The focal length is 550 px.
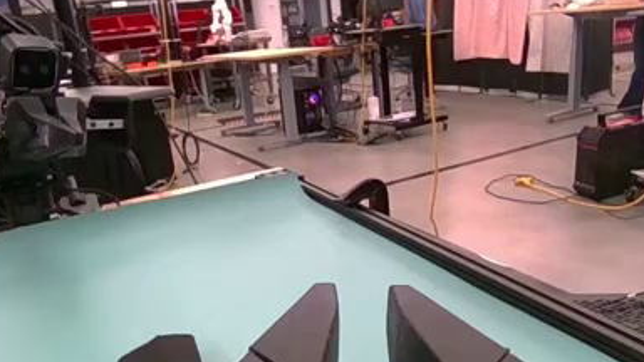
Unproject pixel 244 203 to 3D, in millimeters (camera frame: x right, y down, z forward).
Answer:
(-111, 33, 770)

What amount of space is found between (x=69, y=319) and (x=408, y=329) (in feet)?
1.592

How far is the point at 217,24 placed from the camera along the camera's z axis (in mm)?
4630

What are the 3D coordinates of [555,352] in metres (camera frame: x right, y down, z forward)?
(0.160, 0.118, 0.368)

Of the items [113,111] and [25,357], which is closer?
[25,357]

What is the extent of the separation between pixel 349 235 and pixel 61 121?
1.049ft

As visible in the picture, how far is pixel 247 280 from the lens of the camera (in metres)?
0.528

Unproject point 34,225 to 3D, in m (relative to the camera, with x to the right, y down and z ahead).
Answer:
(-0.384, 0.060, 0.710)

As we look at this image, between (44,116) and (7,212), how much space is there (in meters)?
0.249

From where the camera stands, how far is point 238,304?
484 mm

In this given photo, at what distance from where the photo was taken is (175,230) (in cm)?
69.1

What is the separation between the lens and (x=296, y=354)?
72mm

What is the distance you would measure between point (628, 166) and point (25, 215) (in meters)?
2.826

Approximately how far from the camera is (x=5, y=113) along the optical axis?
504mm

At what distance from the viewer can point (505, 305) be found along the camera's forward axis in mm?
434

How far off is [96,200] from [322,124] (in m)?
3.619

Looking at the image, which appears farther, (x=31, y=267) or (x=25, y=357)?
(x=31, y=267)

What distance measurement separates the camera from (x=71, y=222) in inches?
30.25

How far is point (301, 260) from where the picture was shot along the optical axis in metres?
0.560

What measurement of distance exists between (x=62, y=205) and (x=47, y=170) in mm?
135

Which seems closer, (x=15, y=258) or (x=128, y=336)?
(x=128, y=336)
